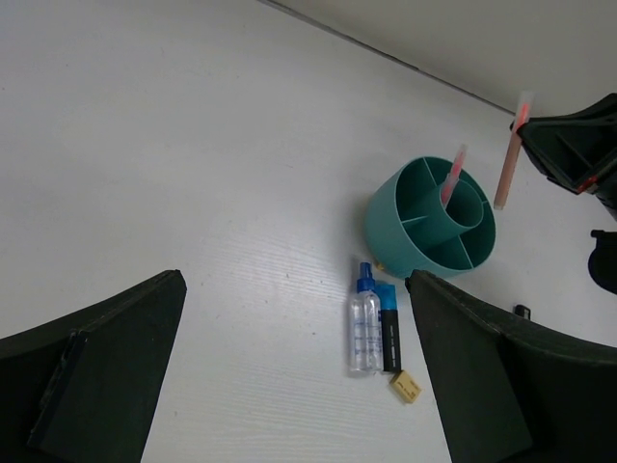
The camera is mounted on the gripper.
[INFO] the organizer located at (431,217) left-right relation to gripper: Right
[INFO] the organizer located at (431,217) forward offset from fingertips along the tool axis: 20cm
